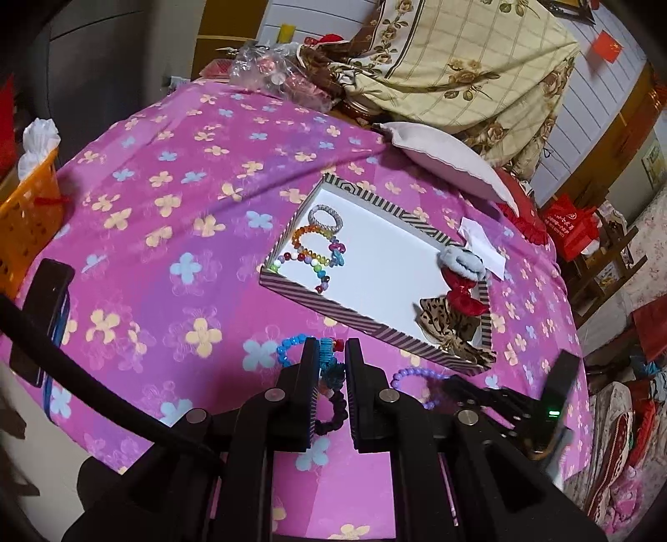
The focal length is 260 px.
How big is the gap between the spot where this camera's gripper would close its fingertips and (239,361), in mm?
154

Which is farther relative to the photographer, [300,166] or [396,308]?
[300,166]

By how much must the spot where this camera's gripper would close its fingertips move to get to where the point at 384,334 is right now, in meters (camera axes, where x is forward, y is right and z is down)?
(0.165, 0.060, 0.031)

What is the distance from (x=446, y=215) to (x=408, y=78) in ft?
2.12

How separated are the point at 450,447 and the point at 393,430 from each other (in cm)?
2.0

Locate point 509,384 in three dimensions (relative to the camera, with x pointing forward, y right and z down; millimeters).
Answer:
(341, 304, 181)

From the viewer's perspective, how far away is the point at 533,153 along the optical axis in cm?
79.7

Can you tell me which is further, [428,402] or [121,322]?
[428,402]

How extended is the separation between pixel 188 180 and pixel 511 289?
69.0cm

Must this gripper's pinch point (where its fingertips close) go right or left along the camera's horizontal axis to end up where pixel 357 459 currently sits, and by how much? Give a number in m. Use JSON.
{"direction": "right", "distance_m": 0.025}

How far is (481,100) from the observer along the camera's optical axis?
0.68 m

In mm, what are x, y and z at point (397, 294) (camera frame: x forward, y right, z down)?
(359, 91, 21)

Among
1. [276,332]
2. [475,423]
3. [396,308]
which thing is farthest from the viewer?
[396,308]

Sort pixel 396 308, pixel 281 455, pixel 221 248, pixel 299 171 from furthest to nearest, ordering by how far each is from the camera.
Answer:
pixel 299 171 → pixel 396 308 → pixel 221 248 → pixel 281 455

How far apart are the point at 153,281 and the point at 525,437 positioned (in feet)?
1.38

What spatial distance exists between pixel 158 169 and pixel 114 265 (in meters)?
0.21

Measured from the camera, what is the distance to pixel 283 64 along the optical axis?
65.5 cm

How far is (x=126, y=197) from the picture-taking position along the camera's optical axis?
0.936 ft

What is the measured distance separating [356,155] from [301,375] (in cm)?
54.0

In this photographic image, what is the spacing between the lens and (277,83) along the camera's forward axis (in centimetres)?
69.9

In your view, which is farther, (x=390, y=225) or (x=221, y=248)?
(x=390, y=225)

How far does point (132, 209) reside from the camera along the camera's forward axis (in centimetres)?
26.4

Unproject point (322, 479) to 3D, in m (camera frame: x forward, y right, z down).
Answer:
(0.198, -0.011, 0.199)

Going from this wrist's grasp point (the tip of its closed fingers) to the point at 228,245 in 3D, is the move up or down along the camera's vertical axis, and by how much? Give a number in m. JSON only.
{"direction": "up", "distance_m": 0.078}

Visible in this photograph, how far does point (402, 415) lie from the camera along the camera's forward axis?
0.07 m

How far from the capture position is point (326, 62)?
702 millimetres

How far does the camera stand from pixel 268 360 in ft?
0.82
